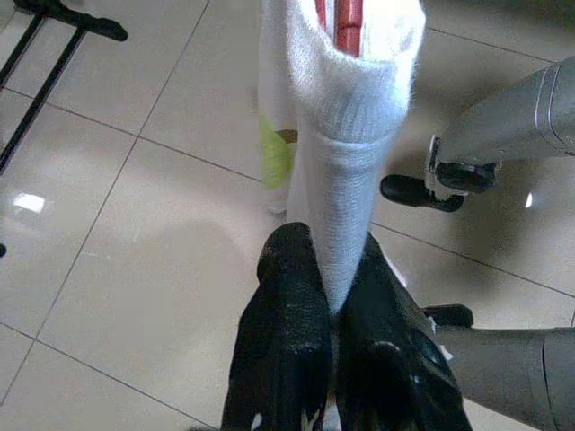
3D dist the spot at (x=110, y=132) to the spot at (x=450, y=331) (cm): 88.0
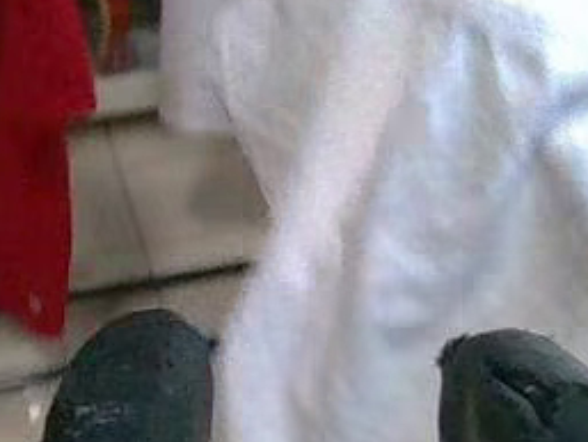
3D dist the spot at (x=179, y=337) to the spot at (x=547, y=413) (cm): 3.4
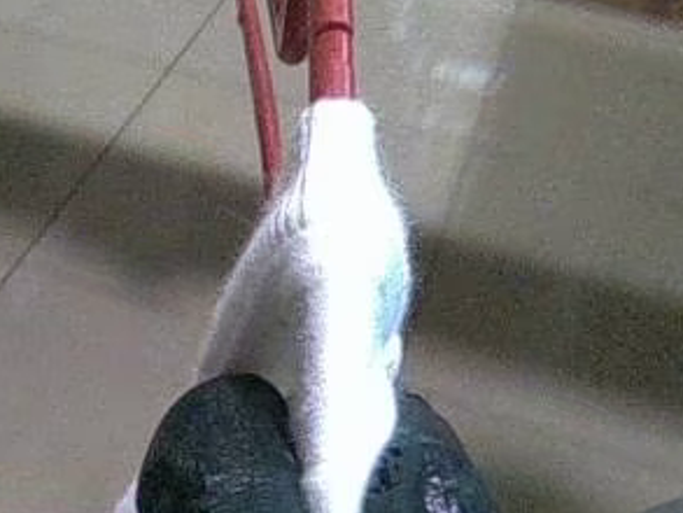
3D dist the spot at (x=376, y=285) to the spot at (x=369, y=500) (cm): 1.8
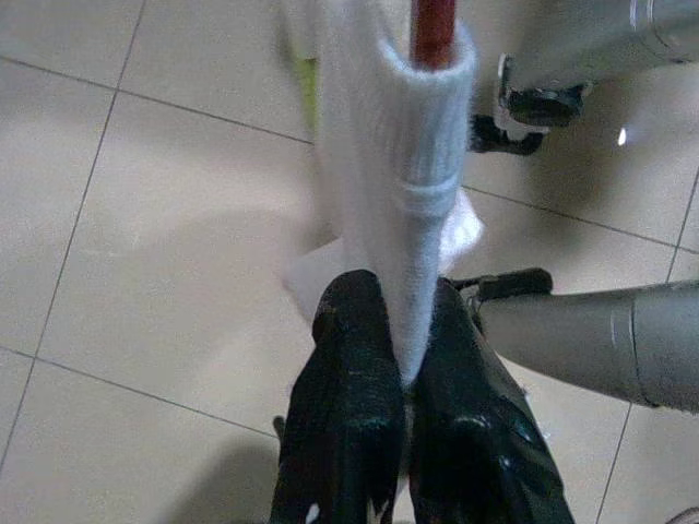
3D dist the spot at (x=609, y=61) to the spot at (x=636, y=228) (cm): 49.4
